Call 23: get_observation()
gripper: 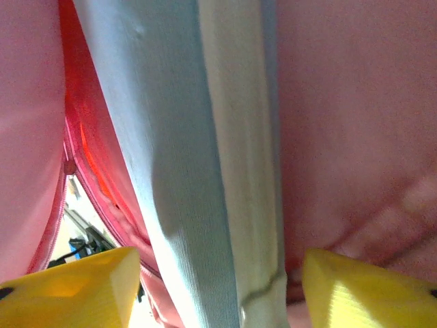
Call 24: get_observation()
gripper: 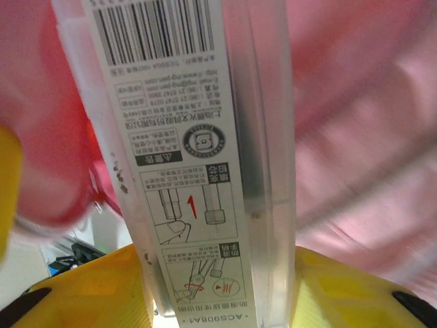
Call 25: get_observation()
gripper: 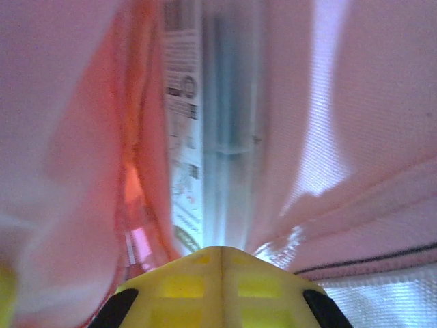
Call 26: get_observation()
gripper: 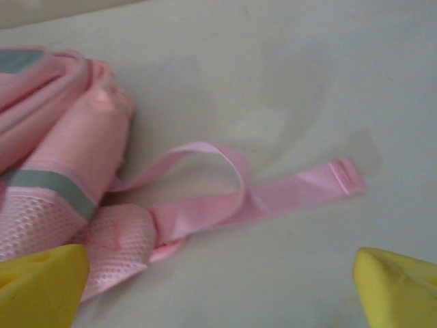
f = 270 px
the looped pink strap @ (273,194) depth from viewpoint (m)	0.178
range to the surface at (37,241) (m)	0.128
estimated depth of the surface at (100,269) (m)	0.144
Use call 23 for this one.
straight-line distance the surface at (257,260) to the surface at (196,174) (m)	0.047
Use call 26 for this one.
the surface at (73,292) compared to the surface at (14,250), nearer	surface at (73,292)
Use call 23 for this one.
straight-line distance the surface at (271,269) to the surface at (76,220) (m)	0.613
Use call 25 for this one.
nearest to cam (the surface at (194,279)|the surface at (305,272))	surface at (194,279)
